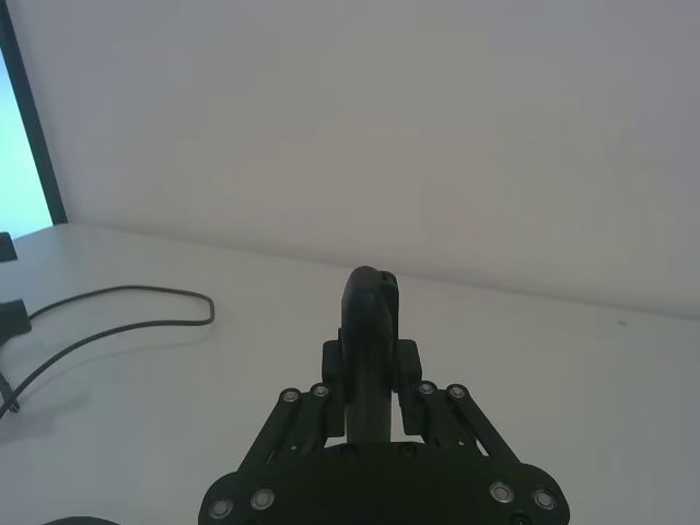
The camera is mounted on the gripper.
Q1. Which of point (121, 453) or point (579, 299) is the shorter distance from the camera?
A1. Point (121, 453).

Q2. Distance of point (421, 234) from camera < 300 mm? Write 1 for yes and 0 for no.
A2. 0

Q3. What's the depth to point (481, 22)?
A3. Around 450 mm.

Q4. Estimate the distance from the camera to point (151, 261).
A4. Around 586 mm.

Q5. Guess how far point (258, 178) is from the lens.
A5. Around 603 mm.

Q6. Distance of point (106, 58) from the lens?
A6. Around 589 mm.

